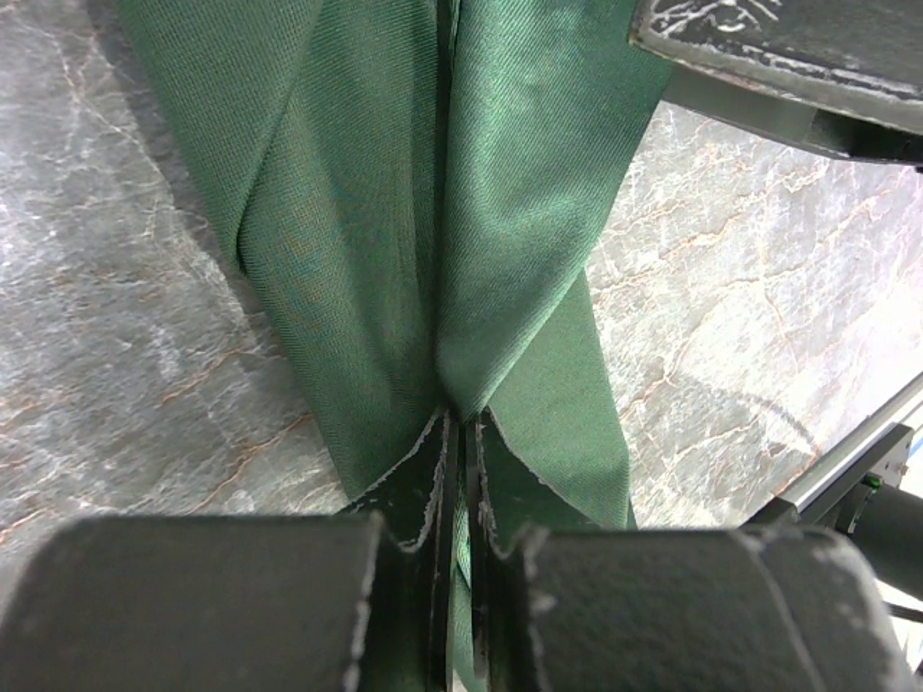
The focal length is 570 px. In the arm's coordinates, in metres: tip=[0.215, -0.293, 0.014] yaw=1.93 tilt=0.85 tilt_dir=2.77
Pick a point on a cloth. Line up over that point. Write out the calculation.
Cloth: at (408, 165)
Spot straight below the gripper: (446, 409)
Offset right in the image ≈ -0.016 m
Offset up in the image ≈ 0.063 m
Image right, in the arm's axes = (cos(yaw), sin(yaw)) = (cos(1.93), sin(1.93)) = (-0.352, 0.936)
Image up, in the arm's axes = (-sin(yaw), cos(yaw)) = (-0.936, -0.352)
Move = offset right · image right + offset up · image up = -0.016 · (-0.352, 0.936) + 0.063 · (-0.936, -0.352) = (-0.053, -0.037) m
Target = tip + move = (0.215, -0.293) + (-0.053, -0.037) = (0.162, -0.330) m
Length of the move = √((-0.053)² + (-0.037)²) = 0.065 m
Lined up before the move (within 0.02 m)? 0.065 ≥ 0.02, so no
